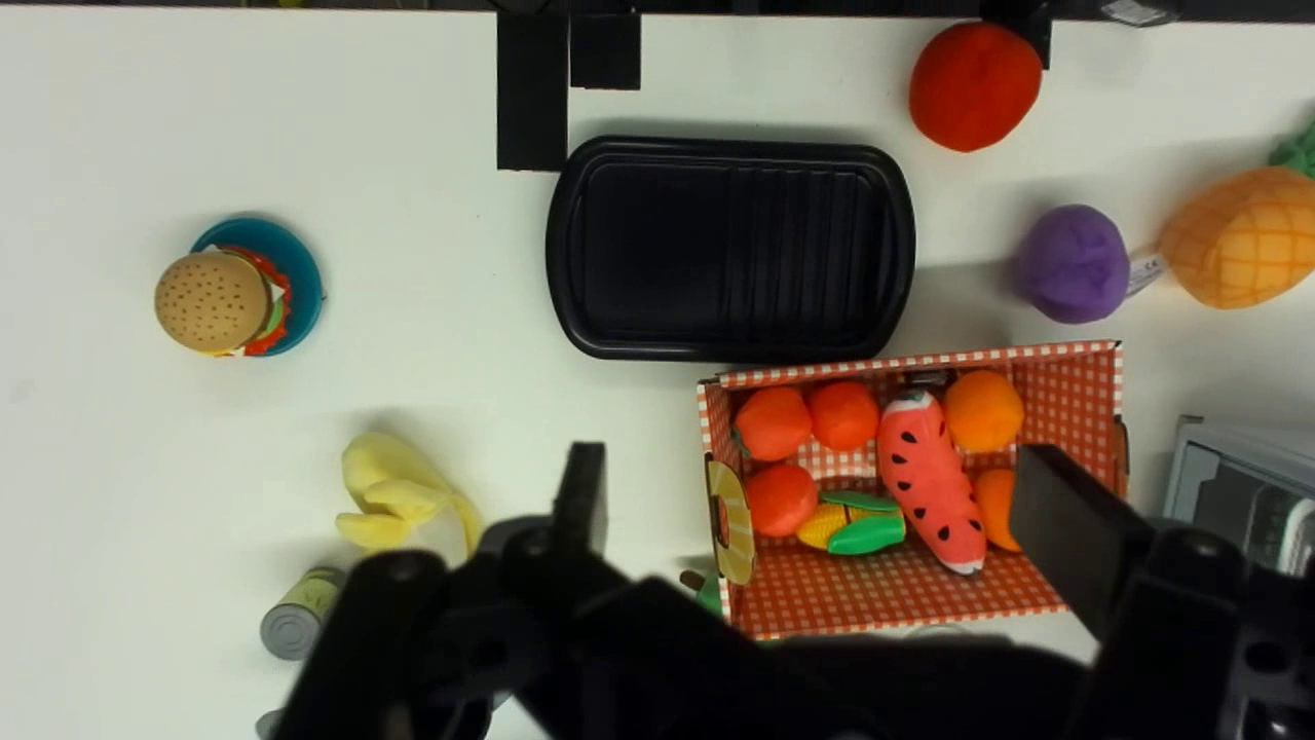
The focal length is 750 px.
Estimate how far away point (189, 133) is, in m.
0.527
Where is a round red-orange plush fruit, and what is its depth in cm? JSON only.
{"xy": [842, 407], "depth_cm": 52.6}
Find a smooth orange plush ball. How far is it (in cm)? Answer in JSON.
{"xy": [983, 404], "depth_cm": 52.8}
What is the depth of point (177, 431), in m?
0.567
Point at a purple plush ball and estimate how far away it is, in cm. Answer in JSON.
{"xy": [1071, 268], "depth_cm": 49.7}
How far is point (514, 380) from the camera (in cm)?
56.4
